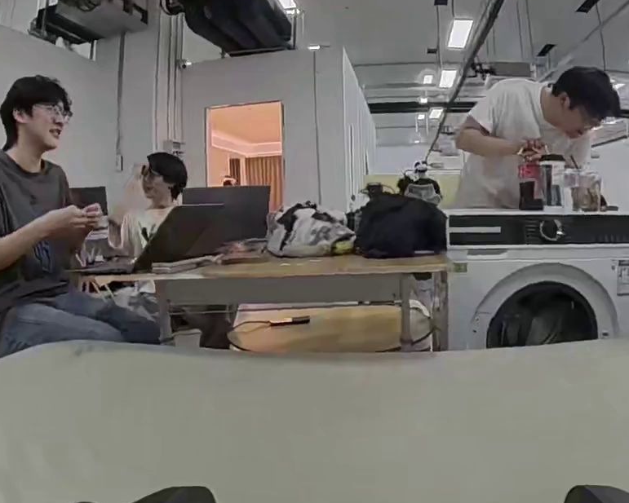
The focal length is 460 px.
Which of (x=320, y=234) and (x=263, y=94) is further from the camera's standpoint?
(x=263, y=94)

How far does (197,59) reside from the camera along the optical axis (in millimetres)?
6435

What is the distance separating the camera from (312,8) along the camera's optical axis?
7747 millimetres

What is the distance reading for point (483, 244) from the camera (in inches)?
47.00

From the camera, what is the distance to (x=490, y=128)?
1.612 meters

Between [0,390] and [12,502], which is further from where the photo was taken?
[0,390]

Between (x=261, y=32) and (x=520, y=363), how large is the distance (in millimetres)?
5596

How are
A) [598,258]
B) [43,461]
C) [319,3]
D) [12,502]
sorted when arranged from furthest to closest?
1. [319,3]
2. [598,258]
3. [43,461]
4. [12,502]

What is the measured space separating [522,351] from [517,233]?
0.410 m

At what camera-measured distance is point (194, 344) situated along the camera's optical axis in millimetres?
1727

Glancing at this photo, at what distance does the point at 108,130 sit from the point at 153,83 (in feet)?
2.756

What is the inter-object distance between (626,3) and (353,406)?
813.3 cm

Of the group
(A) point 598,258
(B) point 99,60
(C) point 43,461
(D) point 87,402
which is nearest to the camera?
(C) point 43,461

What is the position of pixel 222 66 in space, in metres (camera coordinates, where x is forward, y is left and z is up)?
(6.170, 1.337, 2.584)

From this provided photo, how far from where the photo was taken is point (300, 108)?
6104 millimetres

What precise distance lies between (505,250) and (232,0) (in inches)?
187.08

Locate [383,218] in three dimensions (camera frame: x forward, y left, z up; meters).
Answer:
(1.201, -0.177, 0.086)

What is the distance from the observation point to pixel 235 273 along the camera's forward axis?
1.102 m

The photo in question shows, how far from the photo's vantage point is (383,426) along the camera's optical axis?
59.0 cm

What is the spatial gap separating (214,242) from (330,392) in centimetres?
76.8

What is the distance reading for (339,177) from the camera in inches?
243.27

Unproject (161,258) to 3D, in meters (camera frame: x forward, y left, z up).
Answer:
(1.152, 0.392, -0.015)

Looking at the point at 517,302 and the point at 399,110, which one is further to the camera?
the point at 399,110
